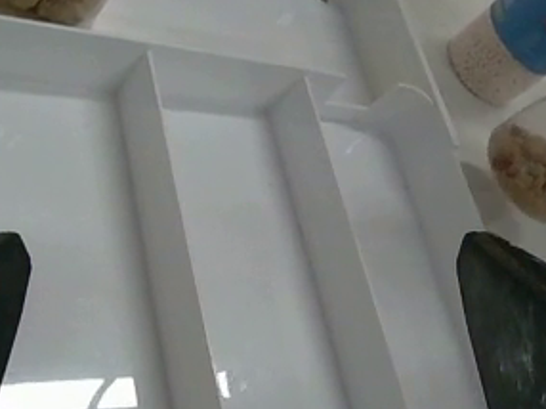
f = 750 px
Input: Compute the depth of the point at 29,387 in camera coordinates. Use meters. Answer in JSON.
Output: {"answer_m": 0.244}
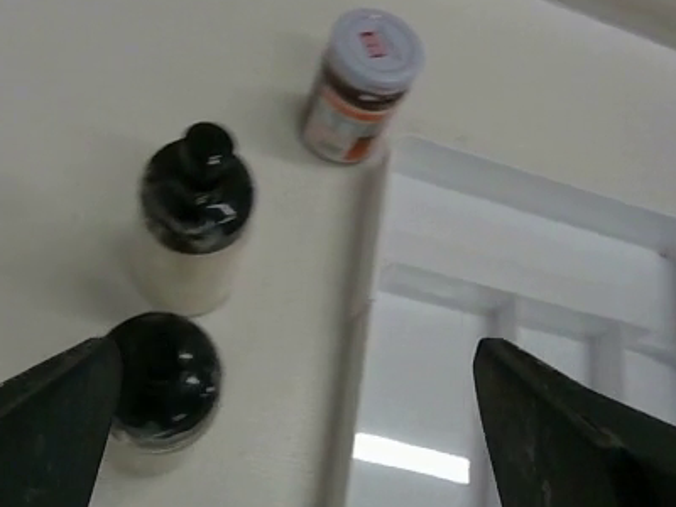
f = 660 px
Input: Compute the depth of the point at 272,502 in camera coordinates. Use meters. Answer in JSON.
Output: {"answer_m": 0.372}
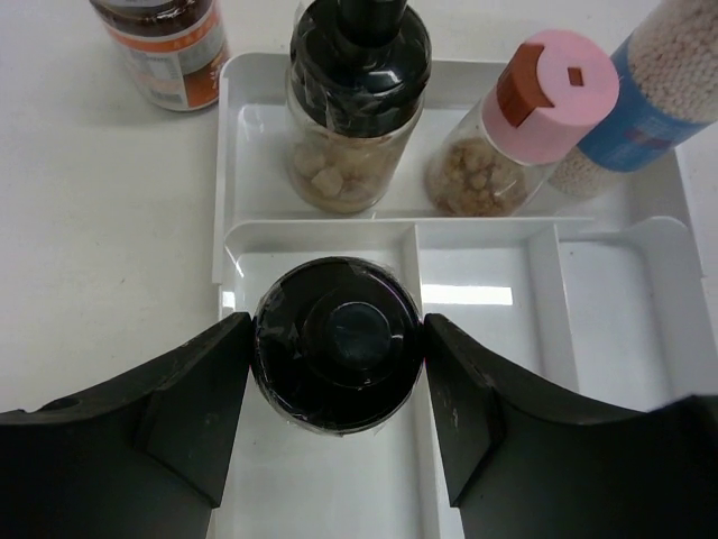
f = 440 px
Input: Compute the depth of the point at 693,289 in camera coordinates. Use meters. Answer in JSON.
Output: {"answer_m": 0.245}
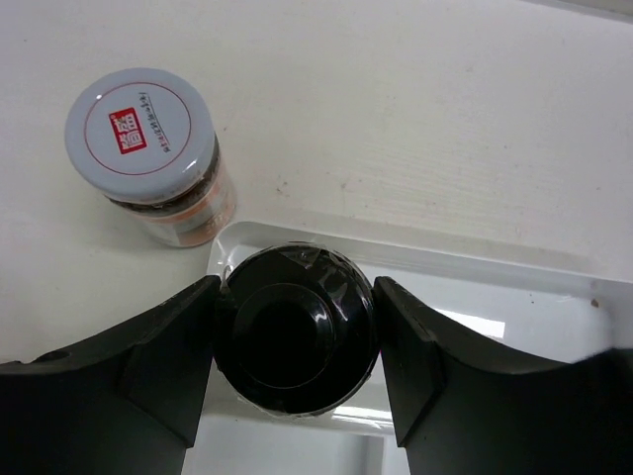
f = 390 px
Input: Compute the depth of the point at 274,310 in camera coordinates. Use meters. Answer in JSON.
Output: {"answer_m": 0.118}
